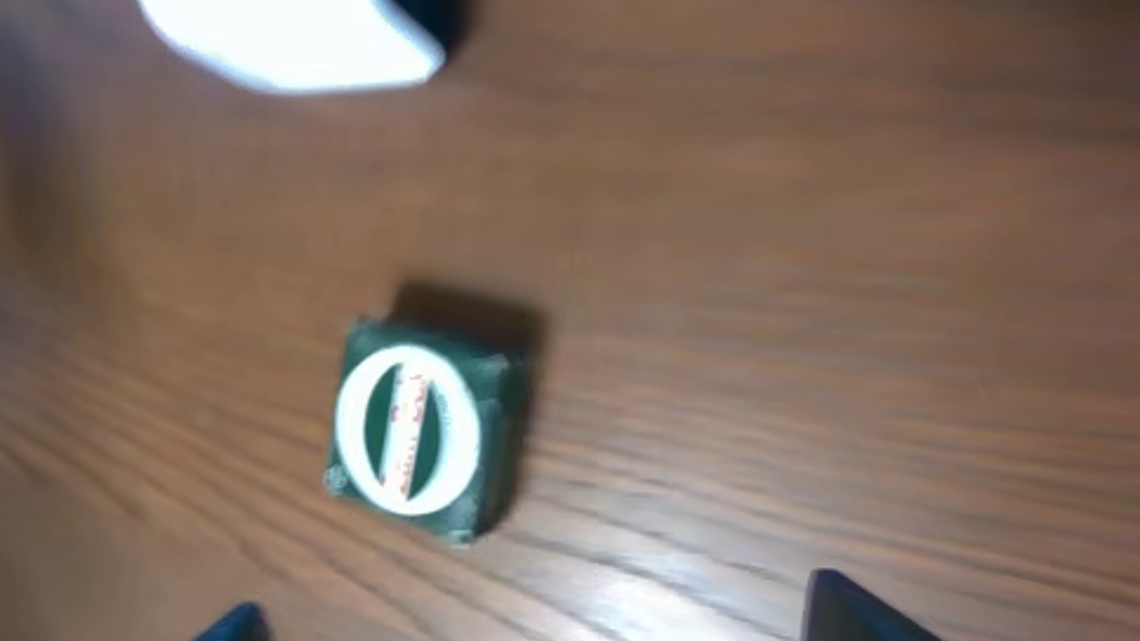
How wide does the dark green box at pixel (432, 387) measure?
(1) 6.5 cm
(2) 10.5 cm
1
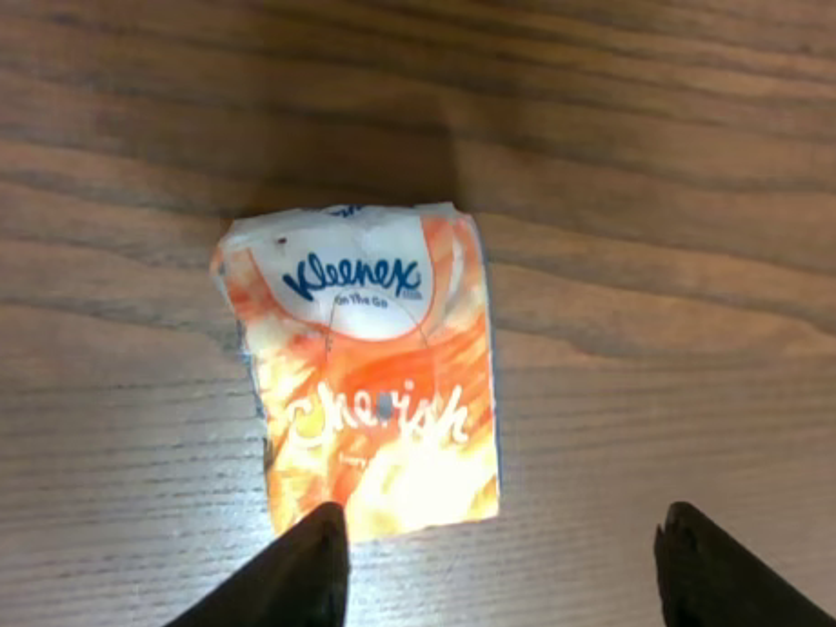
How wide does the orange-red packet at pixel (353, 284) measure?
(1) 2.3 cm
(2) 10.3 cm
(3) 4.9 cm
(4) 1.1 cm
3
